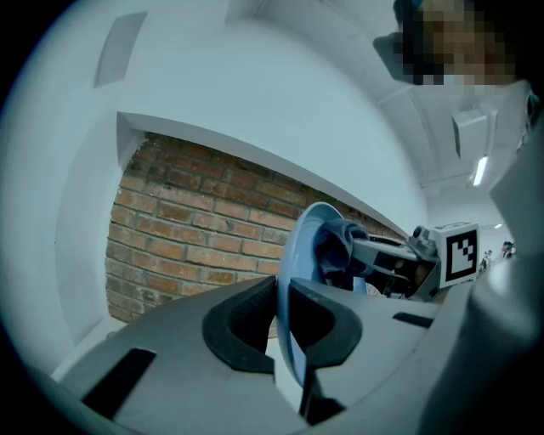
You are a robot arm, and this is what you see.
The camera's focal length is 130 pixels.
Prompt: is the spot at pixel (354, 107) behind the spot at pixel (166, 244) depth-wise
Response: Yes.

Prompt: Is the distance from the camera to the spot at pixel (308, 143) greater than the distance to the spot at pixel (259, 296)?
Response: Yes.

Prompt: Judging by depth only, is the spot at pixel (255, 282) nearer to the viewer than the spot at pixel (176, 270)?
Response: Yes.

